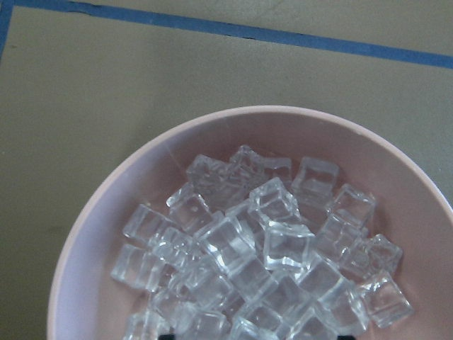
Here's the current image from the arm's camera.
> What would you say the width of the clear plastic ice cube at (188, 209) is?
about 0.021m
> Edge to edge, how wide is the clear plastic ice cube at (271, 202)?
about 0.027m
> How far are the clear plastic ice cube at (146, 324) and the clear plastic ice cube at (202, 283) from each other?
about 0.046m
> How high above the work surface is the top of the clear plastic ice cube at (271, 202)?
about 0.058m
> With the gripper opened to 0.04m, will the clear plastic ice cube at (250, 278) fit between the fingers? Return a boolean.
true
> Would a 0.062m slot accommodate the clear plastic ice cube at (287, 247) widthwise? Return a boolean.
true
